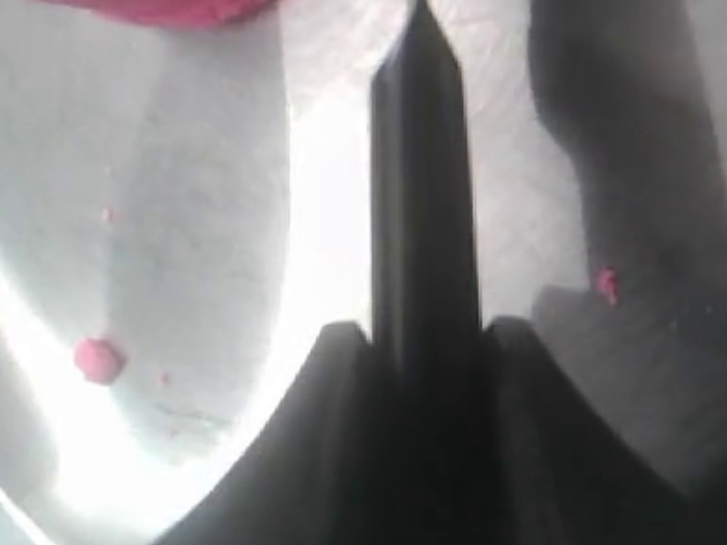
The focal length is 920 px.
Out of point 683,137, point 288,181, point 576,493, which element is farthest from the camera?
point 288,181

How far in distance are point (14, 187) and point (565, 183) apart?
0.120m

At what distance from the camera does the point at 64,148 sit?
0.182 metres

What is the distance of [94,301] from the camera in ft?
0.599

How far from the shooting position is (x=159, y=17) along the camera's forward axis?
150 millimetres

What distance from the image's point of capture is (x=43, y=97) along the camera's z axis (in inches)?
7.23

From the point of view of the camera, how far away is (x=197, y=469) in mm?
172

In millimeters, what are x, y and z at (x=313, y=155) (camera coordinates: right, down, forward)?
(-8, -19, 149)

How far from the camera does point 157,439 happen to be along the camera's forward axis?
0.177 m

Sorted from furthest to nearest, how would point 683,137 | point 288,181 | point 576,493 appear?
point 288,181 > point 683,137 > point 576,493

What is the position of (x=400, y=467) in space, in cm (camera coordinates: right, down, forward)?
(0.4, 2.2, 10.5)

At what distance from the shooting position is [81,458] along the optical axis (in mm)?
188

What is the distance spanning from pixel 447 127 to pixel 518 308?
0.110 feet

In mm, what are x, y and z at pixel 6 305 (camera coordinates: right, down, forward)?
(-74, 6, 197)

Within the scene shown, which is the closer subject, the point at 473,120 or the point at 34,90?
the point at 473,120

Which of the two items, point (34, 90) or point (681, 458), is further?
point (34, 90)

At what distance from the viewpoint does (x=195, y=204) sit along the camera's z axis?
0.541 feet

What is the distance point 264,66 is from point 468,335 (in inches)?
2.65

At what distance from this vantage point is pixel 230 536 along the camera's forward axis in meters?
0.081

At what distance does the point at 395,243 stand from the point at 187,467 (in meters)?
0.083

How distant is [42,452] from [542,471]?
0.420 feet

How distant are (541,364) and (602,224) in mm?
26

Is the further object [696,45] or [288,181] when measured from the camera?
[288,181]
